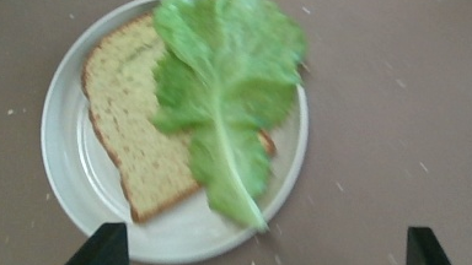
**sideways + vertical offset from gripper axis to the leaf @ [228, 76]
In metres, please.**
Left: 0.042 meters, then up: 0.028 meters.

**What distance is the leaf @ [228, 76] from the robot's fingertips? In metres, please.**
0.196 meters.

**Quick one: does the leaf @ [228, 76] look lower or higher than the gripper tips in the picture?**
Higher.

